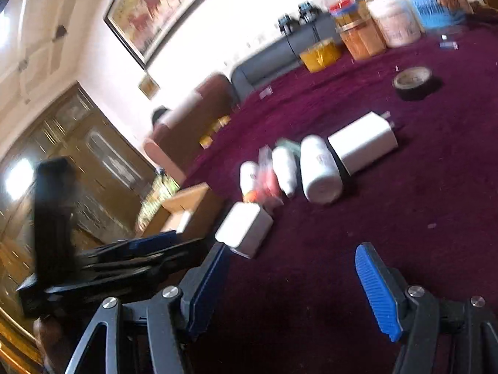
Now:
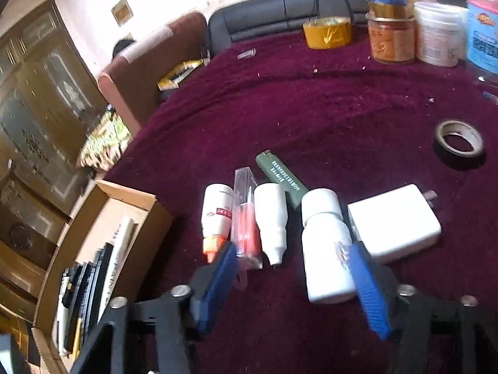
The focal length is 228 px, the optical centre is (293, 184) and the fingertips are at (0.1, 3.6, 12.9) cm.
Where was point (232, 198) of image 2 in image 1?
[259, 169]
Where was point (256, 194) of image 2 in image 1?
[272, 157]
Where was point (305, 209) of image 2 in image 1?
[301, 153]
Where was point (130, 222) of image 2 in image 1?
[188, 216]
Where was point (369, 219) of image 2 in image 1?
[342, 140]
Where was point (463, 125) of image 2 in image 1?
[415, 69]
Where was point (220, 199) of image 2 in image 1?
[250, 169]
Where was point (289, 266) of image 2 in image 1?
[298, 194]
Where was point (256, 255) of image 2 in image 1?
[277, 194]
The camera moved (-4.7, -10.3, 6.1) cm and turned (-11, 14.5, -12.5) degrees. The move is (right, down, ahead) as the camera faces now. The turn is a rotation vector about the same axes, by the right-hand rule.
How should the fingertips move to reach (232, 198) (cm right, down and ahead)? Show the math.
In image 1: (259, 169)
Lens distortion: small
Corrected for the turn = (259, 169) rotated by (11, -14.5, 12.5) degrees = (204, 107)
Shift in y = 107 − 198 = -91 px
Pixels from centre = 107 − 184 = -77 px
Depth = (focal length × move down − pixels from centre × move ahead) / shift = (228 × (-10.3) − (-77) × 6.1) / (-91) = (-2348.4 − (-469.7)) / (-91) = -1878.7 / (-91) = 20.6 cm
Right of the camera ≈ -5.7 cm
Down from the camera ≈ 1.3 cm
Offset = (right, down, depth) − fingertips = (-5.7, 1.3, 20.6) − (0.1, 3.6, 12.9) = (-5.8, -2.3, 7.7) cm
If I closed now, would that point be between the fingertips? no
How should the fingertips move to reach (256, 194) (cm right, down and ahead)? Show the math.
In image 1: (272, 157)
Lens distortion: small
Corrected for the turn = (272, 157) rotated by (11, -14.5, 12.5) degrees = (221, 97)
Shift in y = 97 − 194 = -97 px
Pixels from centre = 97 − 184 = -87 px
Depth = (focal length × move down − pixels from centre × move ahead) / shift = (228 × (-10.3) − (-87) × 6.1) / (-97) = (-2348.4 − (-530.7)) / (-97) = -1817.7 / (-97) = 18.7 cm
Right of the camera = (x − centre x) × depth / focal length = (256 − 293) × 18.7 / 228 = -3.0 cm
Down from the camera = (y − centre y) × depth / focal length = (194 − 184) × 18.7 / 228 = 0.8 cm
Offset = (right, down, depth) − fingertips = (-3.0, 0.8, 18.7) − (0.1, 3.6, 12.9) = (-3.1, -2.8, 5.8) cm
If I closed now, would that point be between the fingertips? no
